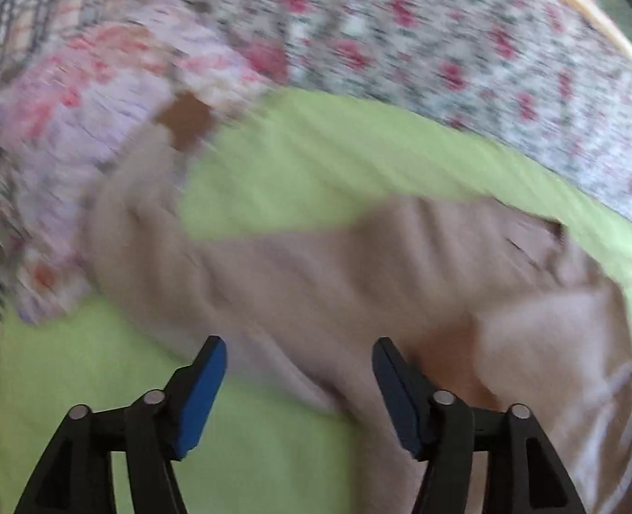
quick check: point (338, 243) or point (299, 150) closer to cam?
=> Point (338, 243).
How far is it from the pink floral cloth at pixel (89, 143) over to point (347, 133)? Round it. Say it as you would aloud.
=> Twenty-nine centimetres.
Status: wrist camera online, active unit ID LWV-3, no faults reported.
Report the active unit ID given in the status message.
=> LWV-3
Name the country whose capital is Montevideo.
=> Montevideo is the capital of Uruguay.
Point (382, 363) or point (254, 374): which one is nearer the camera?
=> Point (382, 363).
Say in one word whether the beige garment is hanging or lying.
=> Lying
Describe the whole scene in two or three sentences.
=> A beige-brown long-sleeved garment lies on a light green cloth, with brown patches visible on it. Floral fabrics are bunched along the top and left of the view. Two black gripper fingers, with blue showing on the left one's pad, reach in from the bottom edge.
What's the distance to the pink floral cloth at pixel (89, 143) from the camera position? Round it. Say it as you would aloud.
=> Eighteen centimetres.
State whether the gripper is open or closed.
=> The gripper is open.
